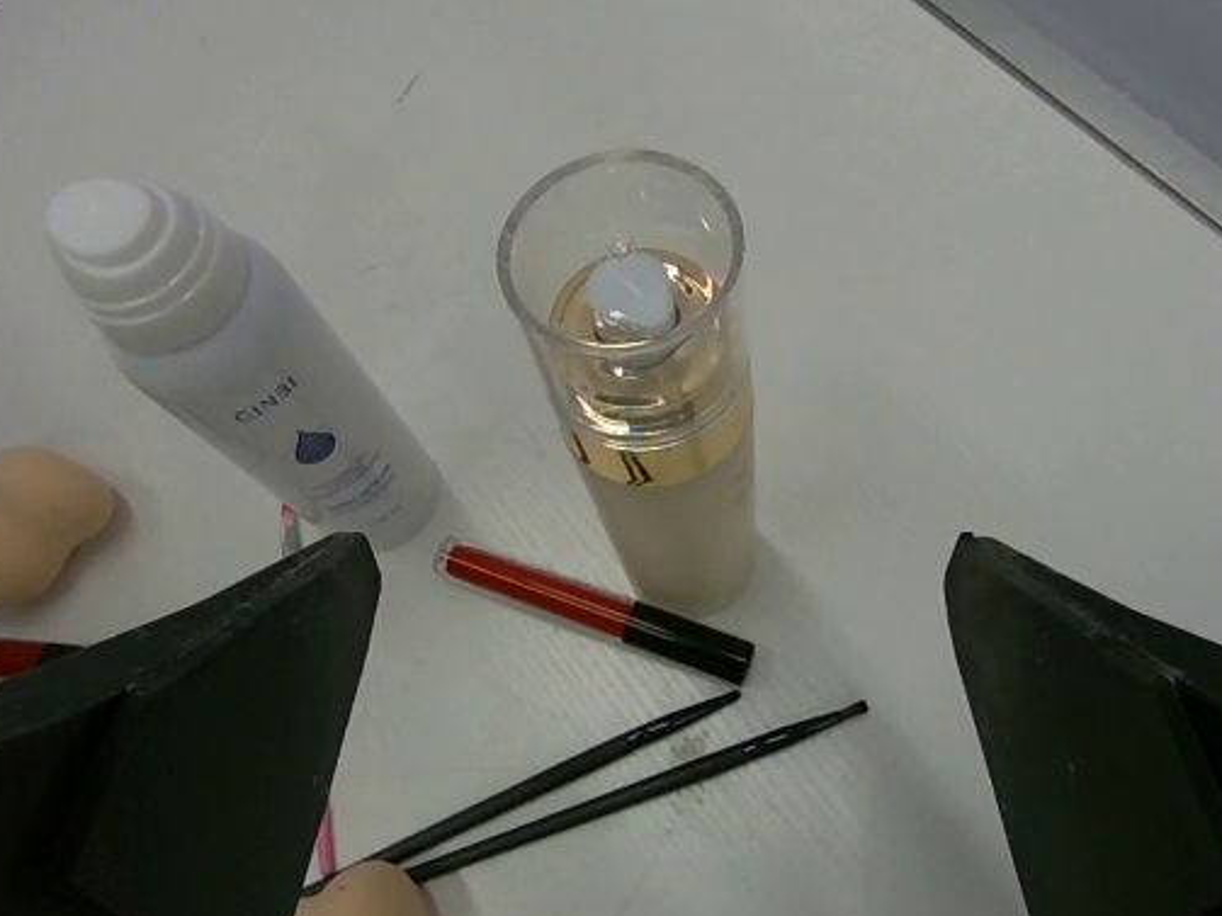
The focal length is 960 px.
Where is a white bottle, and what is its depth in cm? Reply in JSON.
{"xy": [202, 314], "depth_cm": 20.0}
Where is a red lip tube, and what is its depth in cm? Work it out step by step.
Pixel: (547, 594)
Opposite edges: (438, 552), (749, 665)
Size in pixels = √((749 - 438)² + (665 - 552)²) = 331 px
Physical size ≈ 10.4 cm
Depth = focal length · physical size / size in pixels = 960 · 10.4 / 331 = 30.2 cm
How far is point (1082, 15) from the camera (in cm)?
38.2
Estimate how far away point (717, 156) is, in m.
0.374
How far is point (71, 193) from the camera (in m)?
0.189
